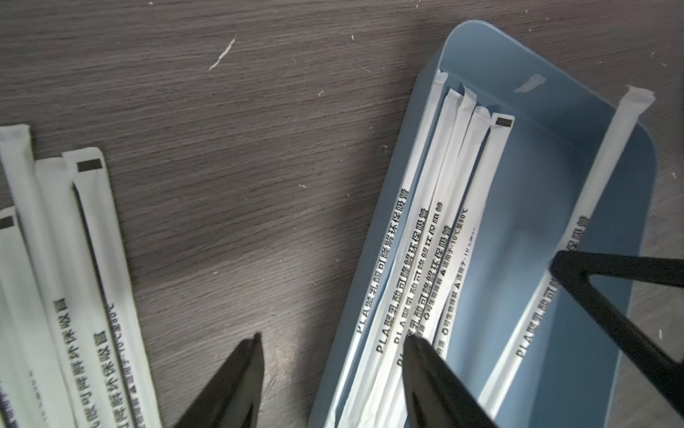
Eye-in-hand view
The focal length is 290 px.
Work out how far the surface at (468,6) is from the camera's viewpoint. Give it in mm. 211 mm
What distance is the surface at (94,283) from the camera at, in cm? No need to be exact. 14 cm
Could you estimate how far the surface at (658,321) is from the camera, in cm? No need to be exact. 28 cm
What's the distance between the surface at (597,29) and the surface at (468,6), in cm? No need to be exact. 13 cm
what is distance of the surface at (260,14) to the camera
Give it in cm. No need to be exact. 16 cm
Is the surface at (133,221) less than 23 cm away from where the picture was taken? yes
